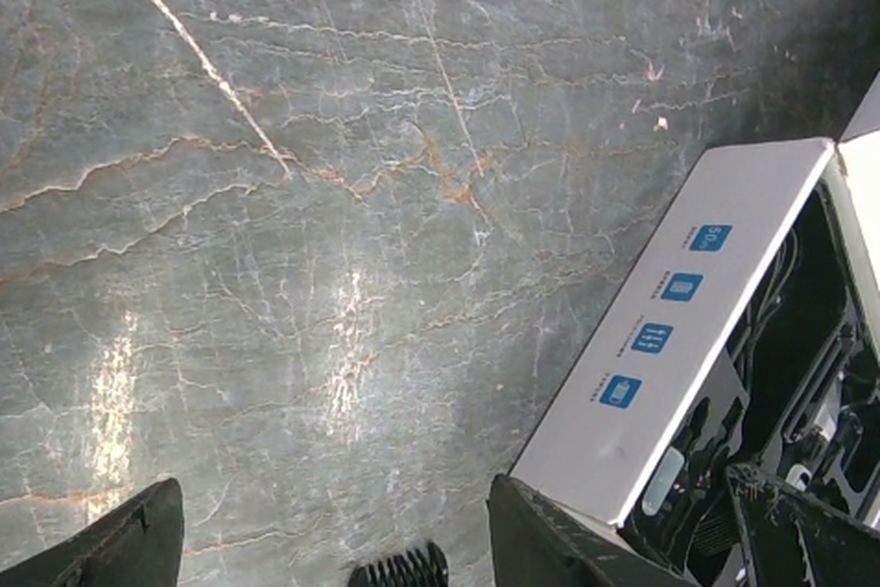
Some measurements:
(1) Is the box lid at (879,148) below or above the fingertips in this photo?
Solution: Above.
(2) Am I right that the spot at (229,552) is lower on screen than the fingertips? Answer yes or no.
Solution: Yes.
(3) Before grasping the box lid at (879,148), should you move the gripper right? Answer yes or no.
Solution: Yes.
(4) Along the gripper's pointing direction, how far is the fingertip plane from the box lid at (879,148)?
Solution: ~22.8 cm.
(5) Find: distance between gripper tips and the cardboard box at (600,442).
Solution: ~19.8 cm.
